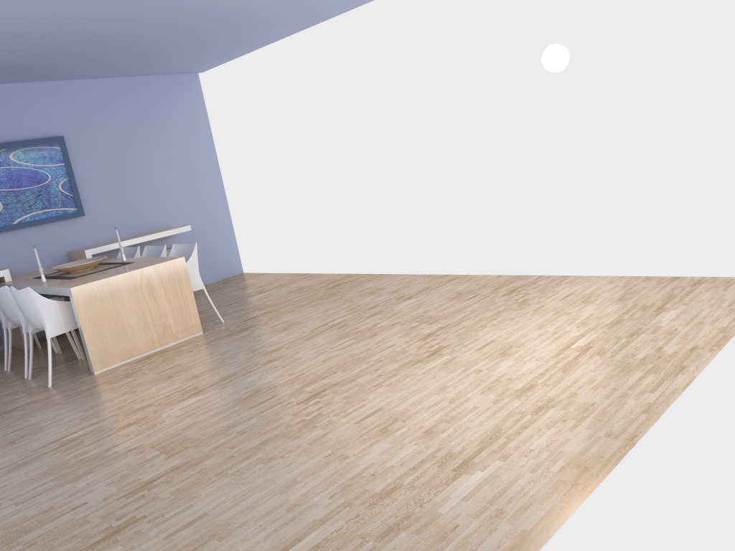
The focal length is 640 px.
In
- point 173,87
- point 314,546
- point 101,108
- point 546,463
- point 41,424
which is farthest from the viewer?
point 173,87

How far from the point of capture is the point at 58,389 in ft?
15.9

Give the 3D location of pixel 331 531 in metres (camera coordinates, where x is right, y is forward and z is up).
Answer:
(-0.13, 2.35, -0.94)

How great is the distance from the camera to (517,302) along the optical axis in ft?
15.9

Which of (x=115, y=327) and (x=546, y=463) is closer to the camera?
(x=546, y=463)

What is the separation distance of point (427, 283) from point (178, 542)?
12.9 ft

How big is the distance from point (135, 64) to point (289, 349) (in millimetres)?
4116

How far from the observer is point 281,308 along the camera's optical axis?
6147 millimetres

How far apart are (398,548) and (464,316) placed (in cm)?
271

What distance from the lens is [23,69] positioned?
619 centimetres

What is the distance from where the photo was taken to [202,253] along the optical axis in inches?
328

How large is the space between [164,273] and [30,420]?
5.40 feet

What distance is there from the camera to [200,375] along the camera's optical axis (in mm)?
4523

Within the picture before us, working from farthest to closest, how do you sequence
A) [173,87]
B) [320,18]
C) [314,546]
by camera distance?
[173,87] → [320,18] → [314,546]

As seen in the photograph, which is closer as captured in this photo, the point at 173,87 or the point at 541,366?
the point at 541,366

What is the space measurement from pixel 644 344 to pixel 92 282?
4.03 m

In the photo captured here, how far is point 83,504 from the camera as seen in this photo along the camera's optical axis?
2925 millimetres

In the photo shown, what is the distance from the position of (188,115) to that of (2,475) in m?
5.72

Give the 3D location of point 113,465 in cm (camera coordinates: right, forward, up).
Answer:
(-131, 329, -98)

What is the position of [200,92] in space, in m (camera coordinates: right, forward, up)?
(-2.18, 8.31, 2.40)

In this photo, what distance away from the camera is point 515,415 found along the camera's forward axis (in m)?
2.99

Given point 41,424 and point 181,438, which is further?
point 41,424

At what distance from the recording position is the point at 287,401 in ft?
12.2
